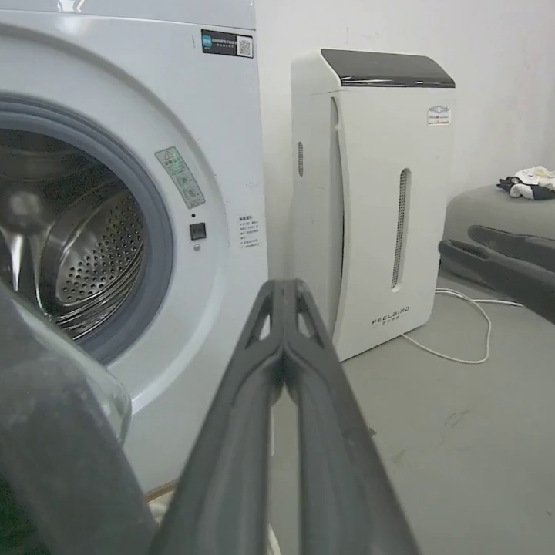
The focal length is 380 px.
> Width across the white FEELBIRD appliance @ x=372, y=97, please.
16.0 inches.
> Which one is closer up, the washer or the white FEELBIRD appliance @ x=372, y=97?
The washer.
